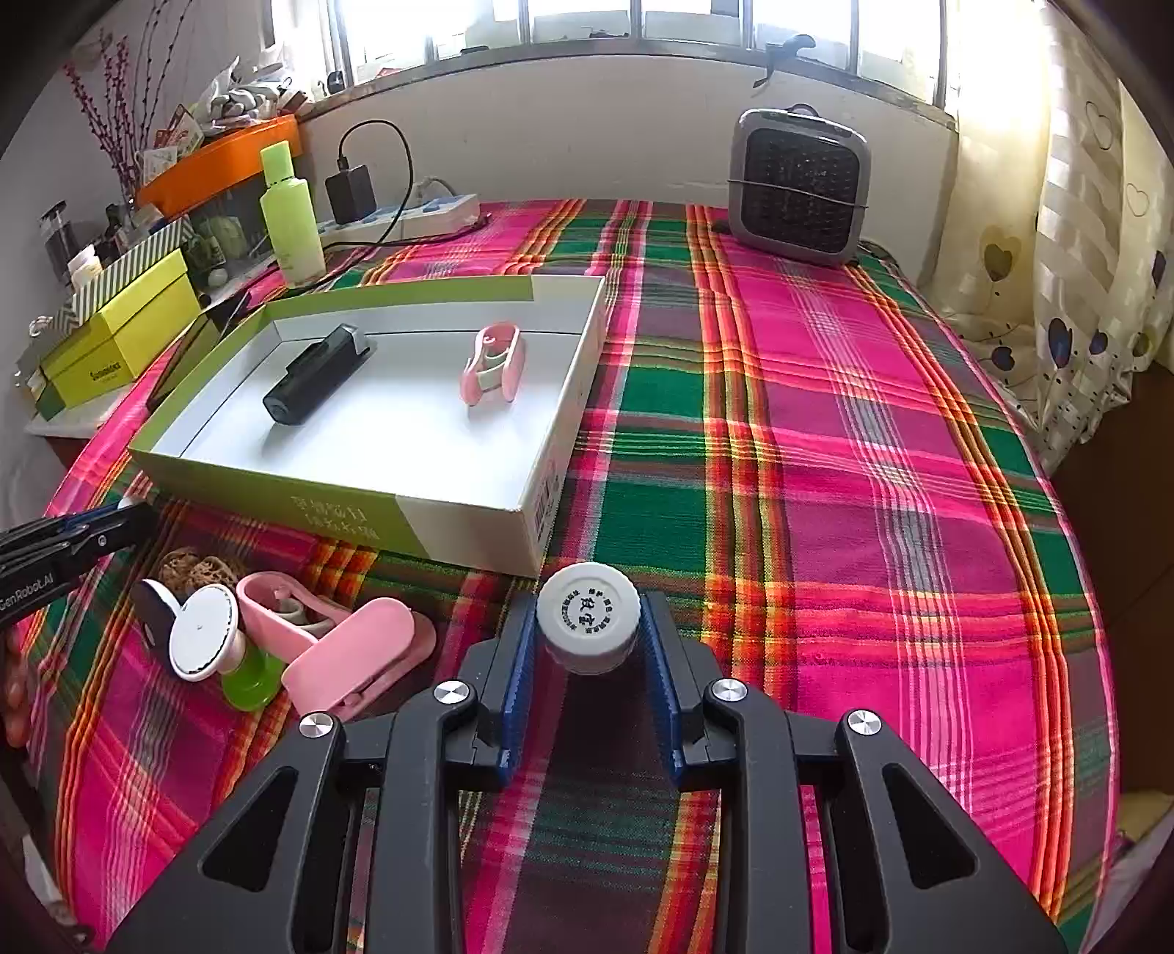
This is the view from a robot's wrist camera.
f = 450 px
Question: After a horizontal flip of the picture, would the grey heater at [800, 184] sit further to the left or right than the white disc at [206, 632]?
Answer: Left

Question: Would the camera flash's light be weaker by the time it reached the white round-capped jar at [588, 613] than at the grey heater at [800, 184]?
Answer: No

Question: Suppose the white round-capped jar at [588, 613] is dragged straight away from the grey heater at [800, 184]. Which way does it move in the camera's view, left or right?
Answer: Left

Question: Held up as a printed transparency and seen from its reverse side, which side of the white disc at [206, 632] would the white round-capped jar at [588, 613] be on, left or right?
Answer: Left

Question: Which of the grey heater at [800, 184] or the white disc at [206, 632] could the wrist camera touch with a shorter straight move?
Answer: The white disc

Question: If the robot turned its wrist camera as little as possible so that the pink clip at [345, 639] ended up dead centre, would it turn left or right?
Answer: Left

